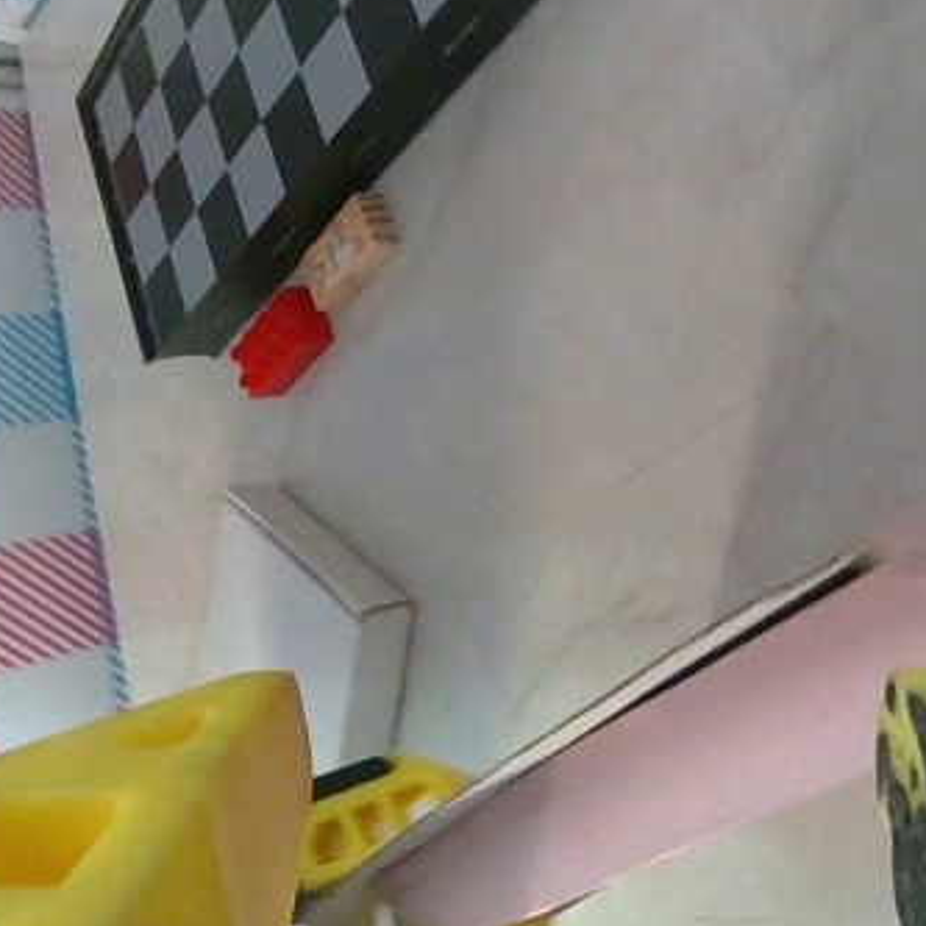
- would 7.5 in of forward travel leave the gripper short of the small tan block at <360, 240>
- Yes.
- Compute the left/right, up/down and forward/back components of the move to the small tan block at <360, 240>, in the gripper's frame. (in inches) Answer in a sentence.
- It's 3.9 in to the left, 4.6 in down and 15.5 in forward.
